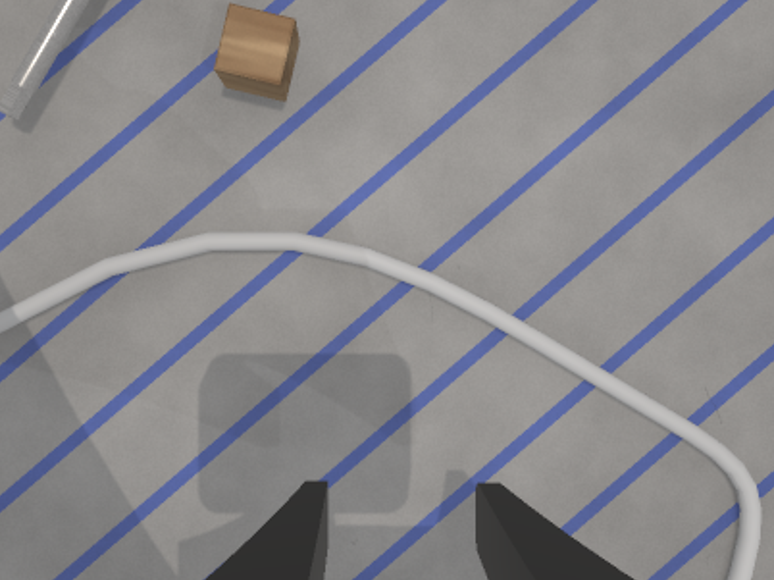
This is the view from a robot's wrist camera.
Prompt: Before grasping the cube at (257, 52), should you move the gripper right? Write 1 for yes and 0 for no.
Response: 0

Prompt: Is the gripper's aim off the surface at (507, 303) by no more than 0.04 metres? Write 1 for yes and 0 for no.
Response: 0

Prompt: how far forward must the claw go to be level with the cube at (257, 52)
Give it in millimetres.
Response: About 21 millimetres, forward only.

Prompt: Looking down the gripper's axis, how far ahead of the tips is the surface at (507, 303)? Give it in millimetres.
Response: Approximately 45 millimetres.

